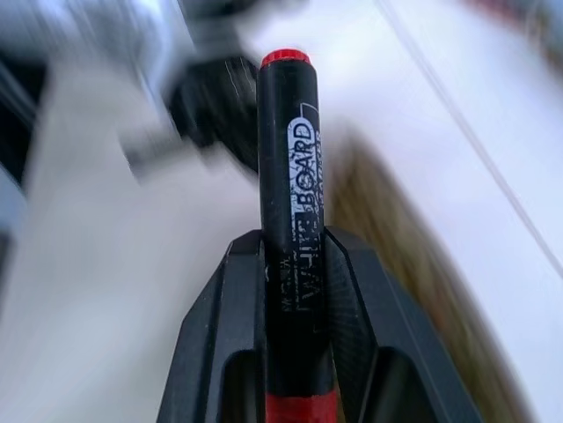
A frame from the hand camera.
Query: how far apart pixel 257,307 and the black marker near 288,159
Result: 4.1 centimeters
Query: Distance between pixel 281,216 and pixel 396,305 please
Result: 3.6 centimeters
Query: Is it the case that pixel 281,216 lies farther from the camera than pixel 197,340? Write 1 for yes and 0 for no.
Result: 1
